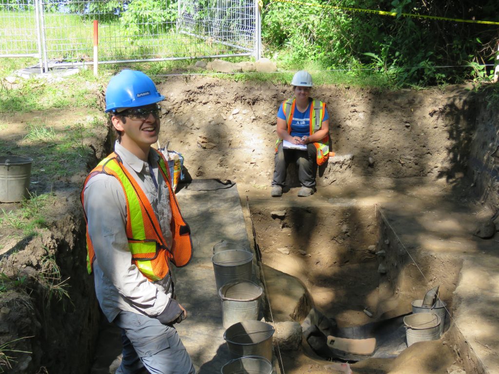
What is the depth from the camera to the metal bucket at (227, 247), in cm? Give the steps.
Edge pixels: (212, 253), (247, 249)
True span across the line of sight ~ 37.0 cm
Apparent span = sqrt((247 - 212)**2 + (253 - 249)**2) = 35 px
Focal length ~ 510 px
Distance = focal length * true span / apparent span = 510 * 37.0 / 35 = 539.1 cm
